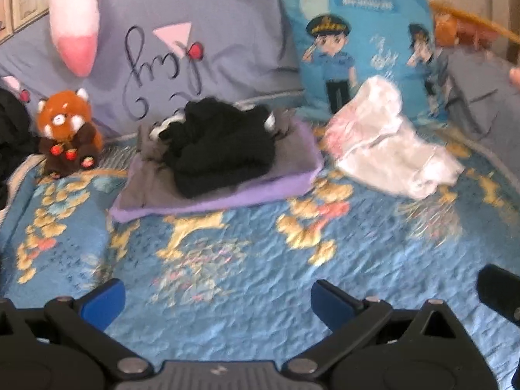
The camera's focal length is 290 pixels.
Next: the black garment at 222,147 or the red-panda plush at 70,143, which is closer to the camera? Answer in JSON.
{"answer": "black garment"}

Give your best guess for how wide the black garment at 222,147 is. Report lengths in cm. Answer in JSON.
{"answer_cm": 17.7}

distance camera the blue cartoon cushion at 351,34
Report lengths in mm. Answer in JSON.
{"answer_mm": 524}

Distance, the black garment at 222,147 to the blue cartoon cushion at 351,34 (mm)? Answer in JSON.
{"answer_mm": 438}

